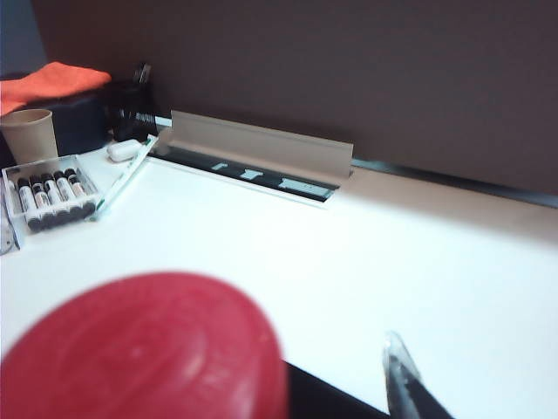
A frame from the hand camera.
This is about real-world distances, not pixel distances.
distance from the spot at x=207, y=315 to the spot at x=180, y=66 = 531 millimeters
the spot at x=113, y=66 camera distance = 818 millimeters
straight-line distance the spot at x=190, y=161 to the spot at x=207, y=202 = 155 millimeters
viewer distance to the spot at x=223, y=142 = 707 millimeters
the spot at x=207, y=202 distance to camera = 552 millimeters
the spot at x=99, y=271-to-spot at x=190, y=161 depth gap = 256 millimeters
